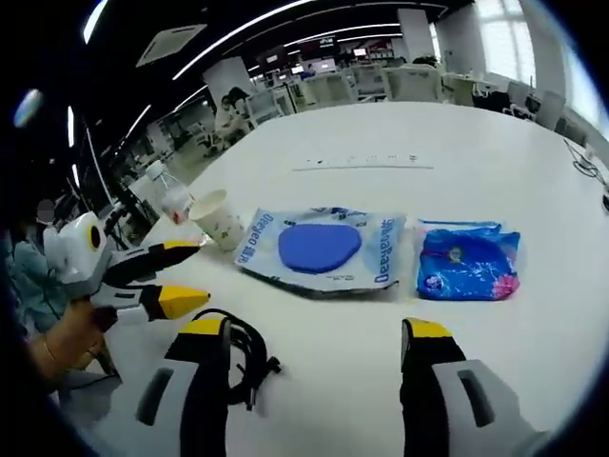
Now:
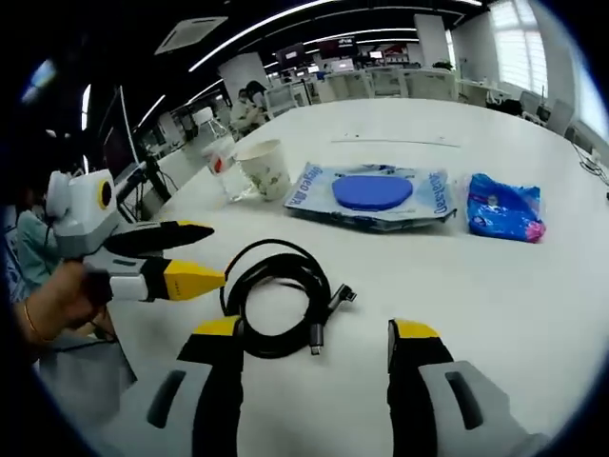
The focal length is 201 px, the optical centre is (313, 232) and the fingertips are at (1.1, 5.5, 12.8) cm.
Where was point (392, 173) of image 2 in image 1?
[343, 219]
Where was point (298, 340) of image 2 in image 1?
[241, 395]
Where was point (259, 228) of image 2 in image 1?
[214, 285]
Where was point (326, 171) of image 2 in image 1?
[277, 218]
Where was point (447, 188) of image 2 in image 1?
[400, 241]
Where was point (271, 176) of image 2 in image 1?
[221, 231]
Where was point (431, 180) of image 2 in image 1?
[382, 231]
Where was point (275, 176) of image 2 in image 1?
[225, 231]
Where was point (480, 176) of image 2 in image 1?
[436, 232]
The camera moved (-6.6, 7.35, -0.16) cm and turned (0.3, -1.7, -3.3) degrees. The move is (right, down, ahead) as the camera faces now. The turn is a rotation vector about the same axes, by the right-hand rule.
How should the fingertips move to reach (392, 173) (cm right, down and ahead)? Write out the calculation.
Match in image 1: (343, 219)
Lens distortion: too large to triangulate
Estimated depth ≈ 27.2 cm
Right of the camera ≈ 11.8 cm
Down from the camera ≈ -8.6 cm
From the fingertips = (right, down, depth) − fingertips = (11.8, -8.6, 27.2) − (1.1, 5.5, 12.8) = (10.7, -14.1, 14.4) cm
Between the fingers? no
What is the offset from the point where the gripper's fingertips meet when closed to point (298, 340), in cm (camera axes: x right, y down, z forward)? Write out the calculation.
Match in image 1: (241, 395)
Lens distortion: too large to triangulate
Estimated depth ≈ 14.5 cm
Right of the camera ≈ -1.2 cm
Down from the camera ≈ 8.7 cm
From the fingertips = (right, down, depth) − fingertips = (-1.2, 8.7, 14.5) − (1.1, 5.5, 12.8) = (-2.3, 3.2, 1.7) cm
Between the fingers? no
